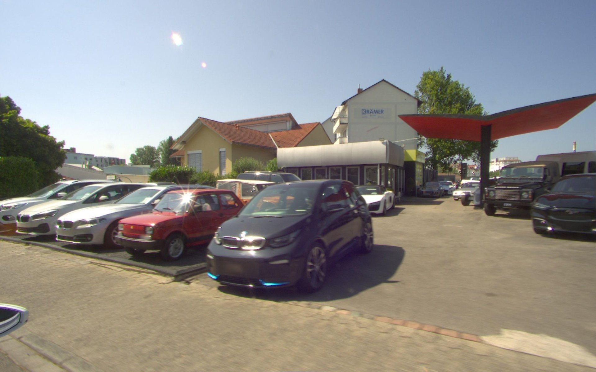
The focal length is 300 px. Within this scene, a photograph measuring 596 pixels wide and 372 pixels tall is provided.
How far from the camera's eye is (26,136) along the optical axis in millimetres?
15229

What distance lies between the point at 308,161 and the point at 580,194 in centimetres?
1390

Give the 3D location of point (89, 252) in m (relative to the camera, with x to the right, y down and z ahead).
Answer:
(-4.51, 1.27, 6.57)

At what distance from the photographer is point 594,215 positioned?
7.05m

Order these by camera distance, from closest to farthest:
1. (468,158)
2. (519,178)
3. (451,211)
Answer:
1. (519,178)
2. (451,211)
3. (468,158)

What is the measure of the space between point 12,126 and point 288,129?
2312cm

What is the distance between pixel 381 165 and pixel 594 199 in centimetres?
1108

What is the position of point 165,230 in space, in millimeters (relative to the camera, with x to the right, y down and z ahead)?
(-2492, 703, 5727)

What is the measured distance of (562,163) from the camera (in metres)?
14.4

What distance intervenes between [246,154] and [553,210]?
22.3 m

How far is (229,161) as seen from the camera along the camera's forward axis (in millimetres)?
25460

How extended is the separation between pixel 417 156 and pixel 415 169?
4.63 feet

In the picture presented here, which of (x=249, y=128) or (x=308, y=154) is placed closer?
(x=308, y=154)

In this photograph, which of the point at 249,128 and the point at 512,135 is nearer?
the point at 512,135

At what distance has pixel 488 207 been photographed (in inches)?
472

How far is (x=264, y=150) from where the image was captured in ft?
94.8

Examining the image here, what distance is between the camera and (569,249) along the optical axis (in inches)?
259

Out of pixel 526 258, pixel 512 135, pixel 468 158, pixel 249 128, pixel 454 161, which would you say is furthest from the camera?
pixel 454 161

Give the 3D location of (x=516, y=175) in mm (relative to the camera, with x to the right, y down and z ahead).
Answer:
(9303, -667, 12995)

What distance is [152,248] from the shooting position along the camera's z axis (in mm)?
5546

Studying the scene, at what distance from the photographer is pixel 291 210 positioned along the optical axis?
6.41 m

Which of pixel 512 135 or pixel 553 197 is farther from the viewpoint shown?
pixel 512 135

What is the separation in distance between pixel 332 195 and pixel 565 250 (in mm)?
5048
